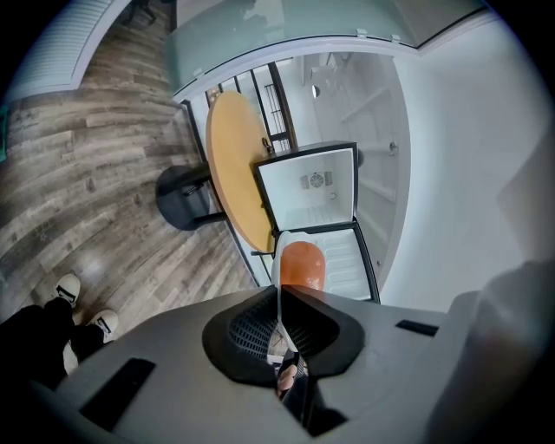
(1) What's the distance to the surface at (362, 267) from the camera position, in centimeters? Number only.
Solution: 49.0
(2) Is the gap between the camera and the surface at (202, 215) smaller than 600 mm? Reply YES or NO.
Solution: NO
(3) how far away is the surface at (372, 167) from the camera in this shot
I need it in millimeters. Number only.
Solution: 2993
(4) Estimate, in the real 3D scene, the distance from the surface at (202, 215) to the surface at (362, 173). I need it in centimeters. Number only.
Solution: 420.8
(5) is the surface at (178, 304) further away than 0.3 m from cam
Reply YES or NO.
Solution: YES
